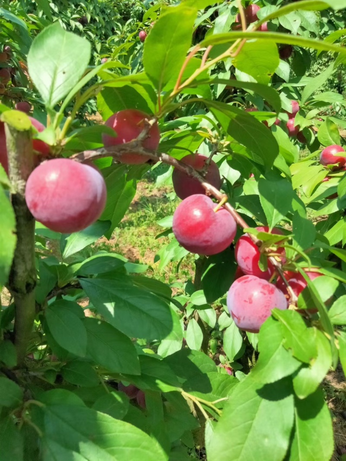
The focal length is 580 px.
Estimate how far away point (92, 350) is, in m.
0.444
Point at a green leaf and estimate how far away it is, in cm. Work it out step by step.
Pixel: (129, 307)
Endpoints: (81, 279), (170, 331)
Size in the image = sqrt((170 - 81)^2 + (331 - 279)^2) = 103 px
Physical size: about 7.9 cm
Distance from the camera = focal length * physical size / size in the image = 580 * 7.9 / 103 = 44.5 cm
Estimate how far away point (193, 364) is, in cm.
53.6
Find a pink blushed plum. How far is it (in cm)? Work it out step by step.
Pixel: (66, 194)
Endpoints: (25, 188), (104, 201)
Size in the image = sqrt((104 - 25)^2 + (201 - 188)^2) = 80 px
Physical size: about 4.9 cm
Distance from the camera = focal length * physical size / size in the image = 580 * 4.9 / 80 = 35.5 cm
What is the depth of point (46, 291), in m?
0.463
